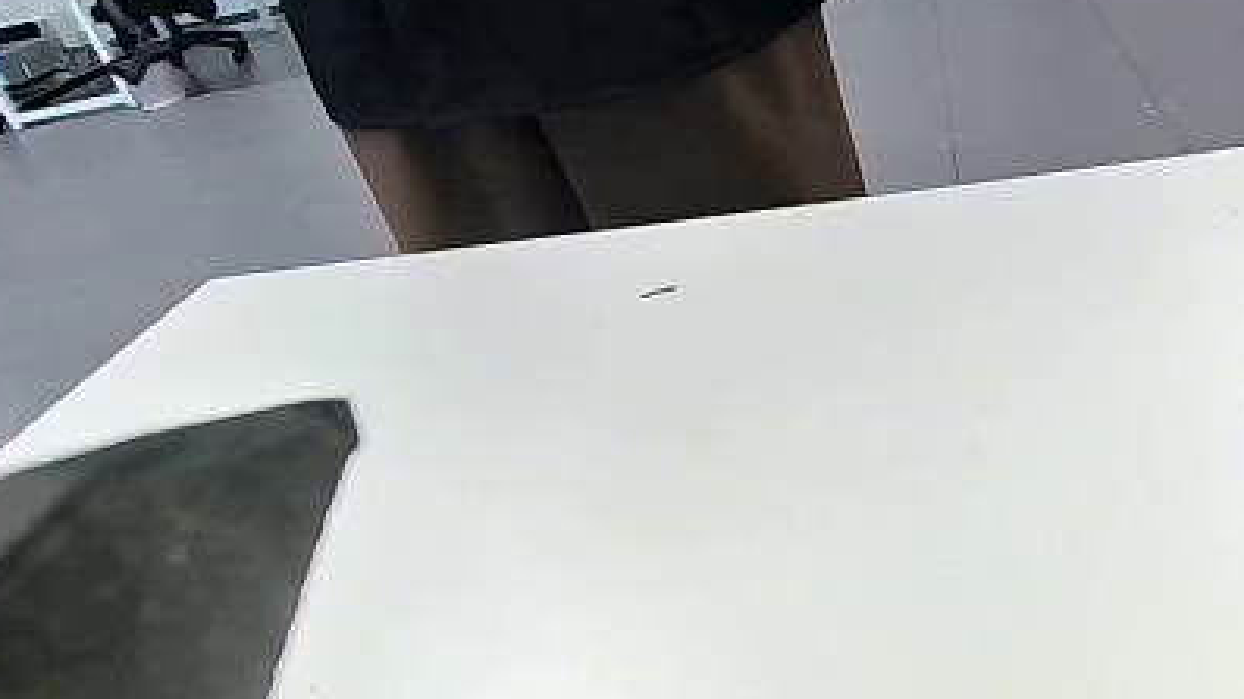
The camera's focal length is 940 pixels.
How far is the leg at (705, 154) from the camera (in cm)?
68.4
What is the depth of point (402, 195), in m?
0.733
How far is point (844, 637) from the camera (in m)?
0.282
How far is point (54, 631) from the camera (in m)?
0.057
